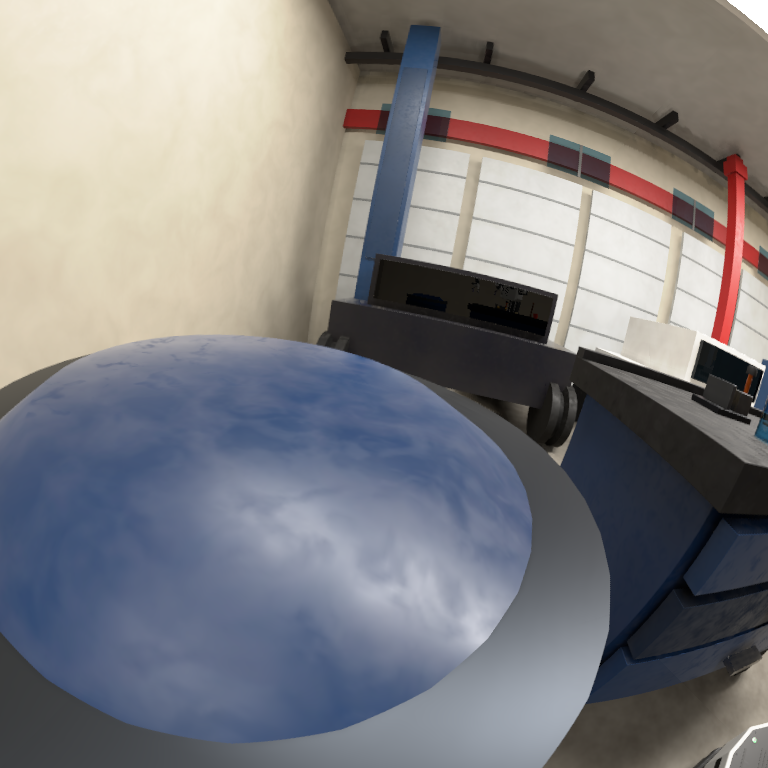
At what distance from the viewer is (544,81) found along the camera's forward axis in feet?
8.226

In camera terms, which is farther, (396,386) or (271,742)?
(396,386)

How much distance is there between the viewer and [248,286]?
2.723 meters

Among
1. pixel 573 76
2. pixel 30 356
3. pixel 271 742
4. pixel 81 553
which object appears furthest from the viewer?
pixel 573 76

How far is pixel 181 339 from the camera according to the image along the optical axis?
35.5 cm

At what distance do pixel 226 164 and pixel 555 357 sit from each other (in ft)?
9.338

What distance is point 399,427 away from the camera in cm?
23.9

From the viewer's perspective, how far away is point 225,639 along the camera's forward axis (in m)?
0.085

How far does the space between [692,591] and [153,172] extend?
2.530 metres

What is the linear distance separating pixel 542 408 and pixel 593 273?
2.363m

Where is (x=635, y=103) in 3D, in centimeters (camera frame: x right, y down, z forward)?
(309.5, -345.2, 228.9)

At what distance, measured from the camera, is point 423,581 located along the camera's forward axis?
13.0 centimetres

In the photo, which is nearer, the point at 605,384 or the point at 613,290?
the point at 605,384

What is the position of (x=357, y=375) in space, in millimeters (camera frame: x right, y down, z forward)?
(-27, -9, 341)

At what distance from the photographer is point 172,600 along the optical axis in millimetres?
87

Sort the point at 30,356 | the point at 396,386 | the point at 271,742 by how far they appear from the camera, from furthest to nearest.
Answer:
the point at 30,356
the point at 396,386
the point at 271,742

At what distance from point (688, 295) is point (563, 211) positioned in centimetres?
228.2

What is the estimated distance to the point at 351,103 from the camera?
11.528ft

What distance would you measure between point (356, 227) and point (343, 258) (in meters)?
0.429

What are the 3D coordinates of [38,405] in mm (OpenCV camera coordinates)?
(-236, 15, 144)

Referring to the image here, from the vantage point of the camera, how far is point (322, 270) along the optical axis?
4.256 meters

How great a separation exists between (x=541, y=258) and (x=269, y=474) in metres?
4.312

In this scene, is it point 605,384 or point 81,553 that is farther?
point 605,384
